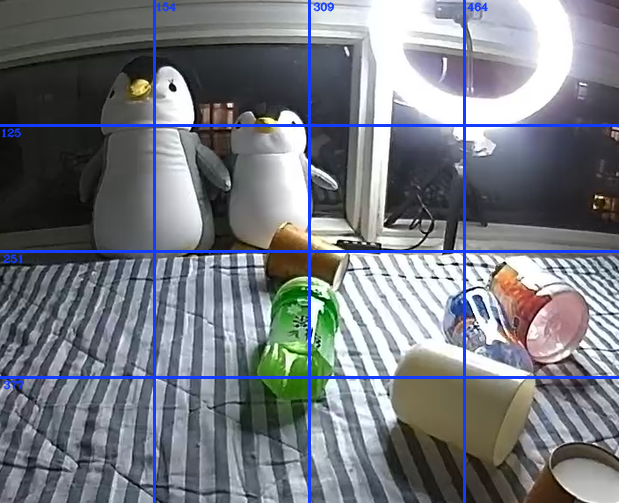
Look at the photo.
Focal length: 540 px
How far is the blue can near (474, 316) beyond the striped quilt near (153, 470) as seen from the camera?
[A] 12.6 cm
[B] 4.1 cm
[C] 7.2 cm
A
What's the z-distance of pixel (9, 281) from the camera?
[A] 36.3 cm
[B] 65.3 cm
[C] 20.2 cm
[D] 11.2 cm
B
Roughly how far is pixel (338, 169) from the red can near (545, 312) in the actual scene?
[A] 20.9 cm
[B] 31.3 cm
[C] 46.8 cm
C
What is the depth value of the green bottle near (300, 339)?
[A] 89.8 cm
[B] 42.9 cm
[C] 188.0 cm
B
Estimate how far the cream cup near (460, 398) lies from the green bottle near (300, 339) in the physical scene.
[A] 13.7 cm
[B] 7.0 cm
A
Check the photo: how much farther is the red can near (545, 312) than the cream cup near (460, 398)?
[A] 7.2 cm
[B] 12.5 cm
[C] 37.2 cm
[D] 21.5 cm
B
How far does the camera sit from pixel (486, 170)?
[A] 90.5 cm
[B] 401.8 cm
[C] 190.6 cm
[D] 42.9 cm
A
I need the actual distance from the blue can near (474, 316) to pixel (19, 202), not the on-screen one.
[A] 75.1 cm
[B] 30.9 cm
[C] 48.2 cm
A
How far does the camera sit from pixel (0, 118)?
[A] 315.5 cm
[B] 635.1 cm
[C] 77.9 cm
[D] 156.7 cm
C
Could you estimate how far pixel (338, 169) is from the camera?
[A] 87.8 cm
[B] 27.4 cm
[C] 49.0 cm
A
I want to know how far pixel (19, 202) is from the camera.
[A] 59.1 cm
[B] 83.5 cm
B
